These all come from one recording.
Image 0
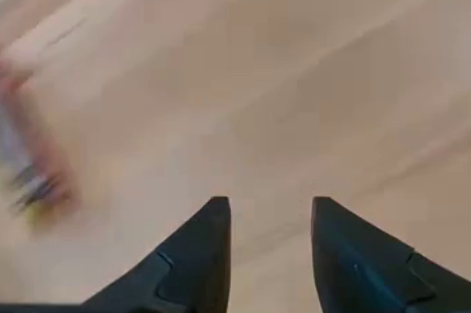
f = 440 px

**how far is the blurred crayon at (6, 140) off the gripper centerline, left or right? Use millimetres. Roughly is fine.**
131 millimeters left.

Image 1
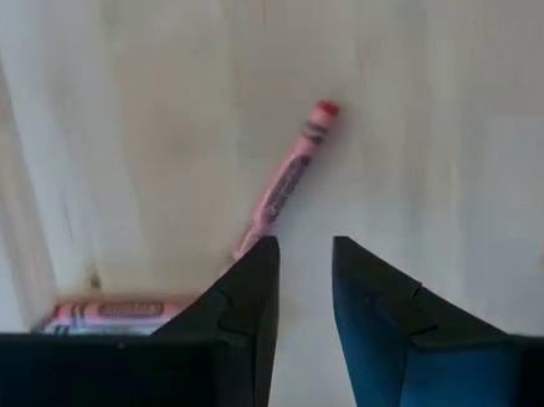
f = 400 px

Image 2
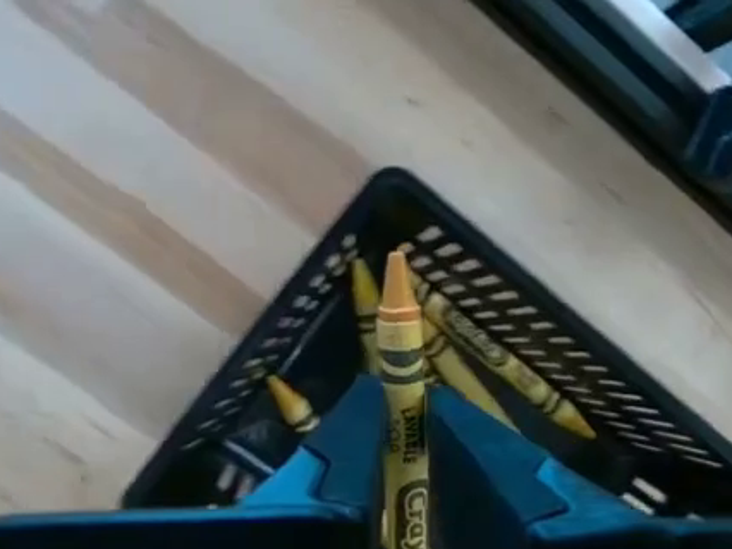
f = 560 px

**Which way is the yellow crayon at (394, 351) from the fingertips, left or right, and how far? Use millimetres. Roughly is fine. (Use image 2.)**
5 millimeters left.

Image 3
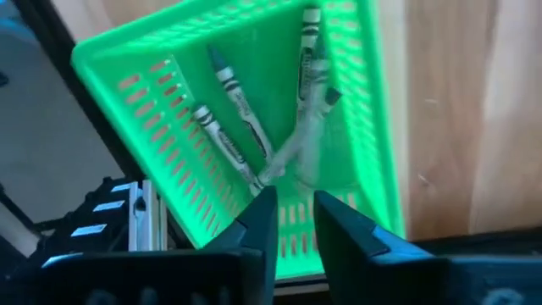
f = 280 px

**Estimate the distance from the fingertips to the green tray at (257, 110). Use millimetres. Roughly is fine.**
~82 millimeters.

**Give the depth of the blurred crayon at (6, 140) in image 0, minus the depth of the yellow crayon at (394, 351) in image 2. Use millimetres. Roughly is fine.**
131 millimeters.

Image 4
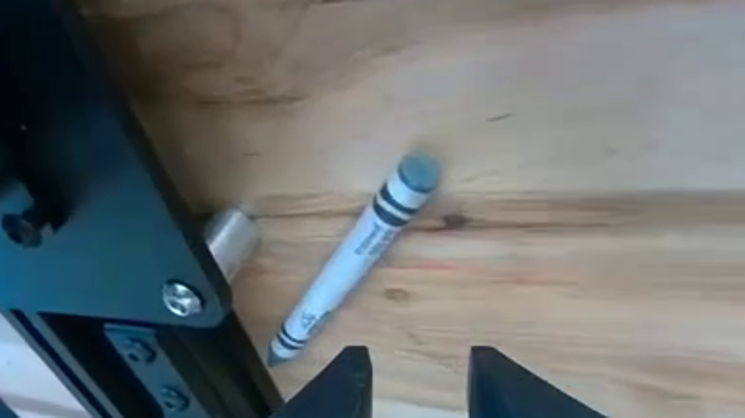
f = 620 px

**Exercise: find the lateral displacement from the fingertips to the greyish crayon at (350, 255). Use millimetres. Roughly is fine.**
14 millimeters left.

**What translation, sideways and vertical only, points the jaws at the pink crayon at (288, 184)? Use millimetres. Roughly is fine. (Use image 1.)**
4 millimeters left and 3 millimeters up.

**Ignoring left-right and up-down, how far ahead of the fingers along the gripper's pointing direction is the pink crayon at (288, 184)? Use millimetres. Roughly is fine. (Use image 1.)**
~51 millimeters.

